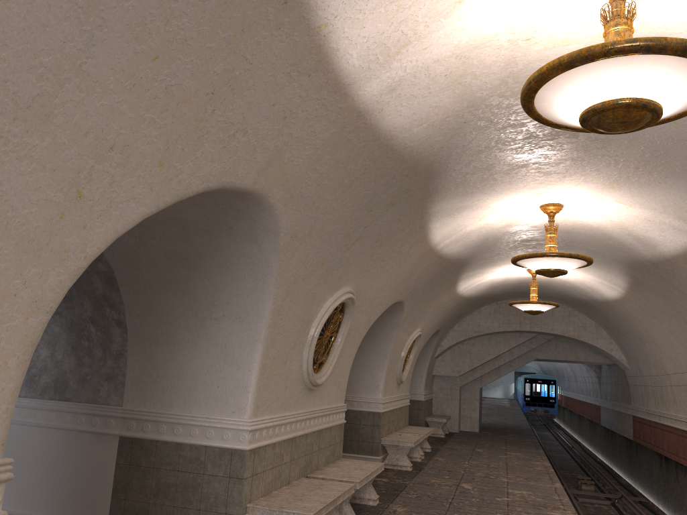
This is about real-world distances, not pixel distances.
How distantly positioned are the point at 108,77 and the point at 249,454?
3702 mm

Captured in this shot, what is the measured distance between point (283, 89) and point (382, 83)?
2.73ft

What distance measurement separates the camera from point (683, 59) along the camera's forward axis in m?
2.75

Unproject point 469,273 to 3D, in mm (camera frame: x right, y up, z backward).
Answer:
(2457, -319, -11557)

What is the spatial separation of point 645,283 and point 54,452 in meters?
9.17

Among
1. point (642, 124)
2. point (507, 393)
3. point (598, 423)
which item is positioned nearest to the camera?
point (642, 124)

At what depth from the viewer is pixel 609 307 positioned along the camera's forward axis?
13519 millimetres

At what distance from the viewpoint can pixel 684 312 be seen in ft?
31.7

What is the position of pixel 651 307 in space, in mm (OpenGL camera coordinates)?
(5697, -926, -11018)

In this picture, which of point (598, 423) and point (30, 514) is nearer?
point (30, 514)

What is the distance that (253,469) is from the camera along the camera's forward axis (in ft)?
17.4

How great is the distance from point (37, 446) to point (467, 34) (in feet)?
17.4

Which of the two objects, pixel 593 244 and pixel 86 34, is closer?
pixel 86 34

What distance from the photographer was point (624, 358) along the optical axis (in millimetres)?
15964

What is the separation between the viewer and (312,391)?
690cm

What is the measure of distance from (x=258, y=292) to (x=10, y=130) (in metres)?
3.02

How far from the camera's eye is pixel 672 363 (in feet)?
38.8

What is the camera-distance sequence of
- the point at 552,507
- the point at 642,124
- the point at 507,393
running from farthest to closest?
the point at 507,393 > the point at 552,507 > the point at 642,124

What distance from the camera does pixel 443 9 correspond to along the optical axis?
3462mm

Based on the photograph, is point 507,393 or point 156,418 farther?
point 507,393

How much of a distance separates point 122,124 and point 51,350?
13.0ft

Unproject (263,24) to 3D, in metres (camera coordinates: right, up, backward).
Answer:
(-0.39, 1.14, -2.90)

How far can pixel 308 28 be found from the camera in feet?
10.2
